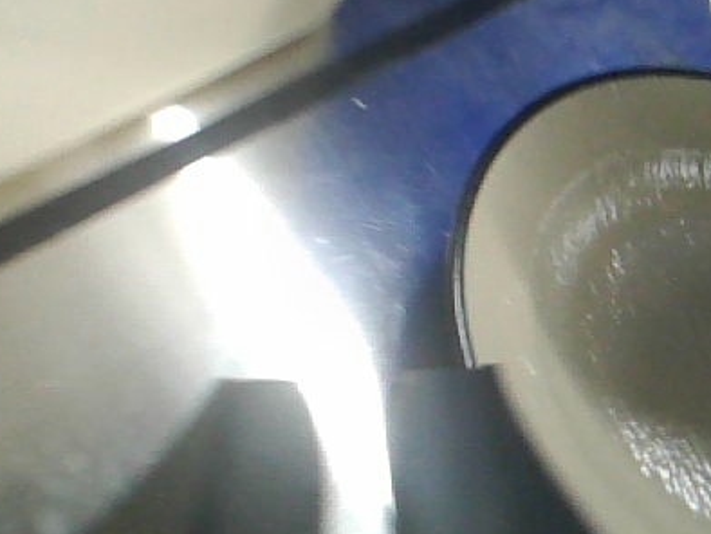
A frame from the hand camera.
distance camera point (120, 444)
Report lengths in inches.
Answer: 11.5 inches, roughly.
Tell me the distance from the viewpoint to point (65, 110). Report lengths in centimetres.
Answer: That's 30.3 centimetres.
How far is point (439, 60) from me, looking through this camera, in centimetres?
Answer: Approximately 40.9 centimetres.
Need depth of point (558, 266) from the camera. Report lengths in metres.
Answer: 0.316 metres.
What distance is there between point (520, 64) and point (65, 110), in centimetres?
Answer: Straight line: 21.9 centimetres.
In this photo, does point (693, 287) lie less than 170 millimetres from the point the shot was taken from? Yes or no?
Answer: No
